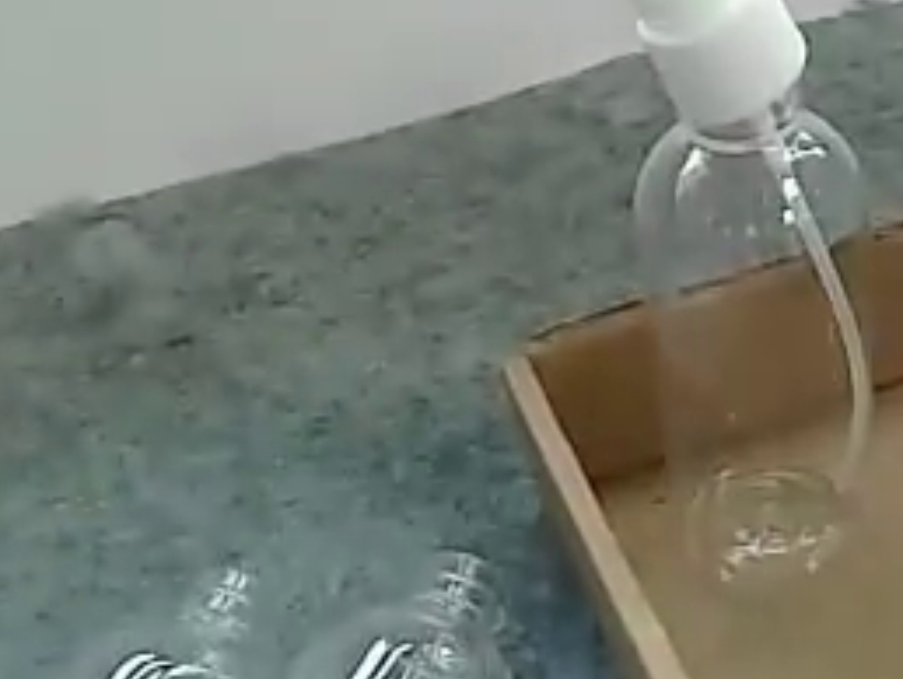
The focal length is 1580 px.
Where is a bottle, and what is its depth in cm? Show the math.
Pixel: (747, 190)
Endpoints: (638, 218), (862, 181)
Size in the image = √((862 − 638)² + (218 − 181)²) = 227 px
True size ≈ 4.0 cm
Distance from the camera = focal length × true size ÷ size in the image = 1580 × 4.0 ÷ 227 = 27.8 cm
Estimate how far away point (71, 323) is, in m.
0.415
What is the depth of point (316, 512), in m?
0.355
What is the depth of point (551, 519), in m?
0.345
